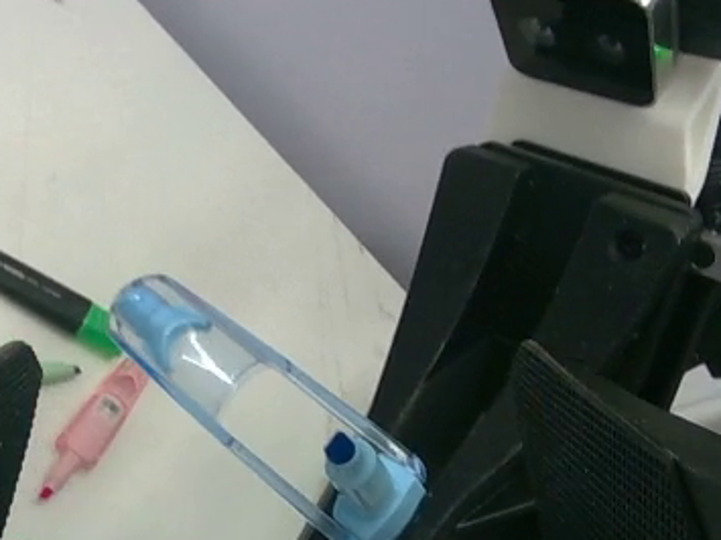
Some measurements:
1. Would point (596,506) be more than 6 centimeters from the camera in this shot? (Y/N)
Y
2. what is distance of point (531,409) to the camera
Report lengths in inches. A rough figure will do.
Approximately 5 inches
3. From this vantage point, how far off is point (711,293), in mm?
Approximately 200 millimeters
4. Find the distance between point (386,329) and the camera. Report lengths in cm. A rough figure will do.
Approximately 74 centimeters
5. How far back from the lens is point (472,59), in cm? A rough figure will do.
Approximately 72 centimeters
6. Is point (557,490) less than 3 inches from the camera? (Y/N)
N
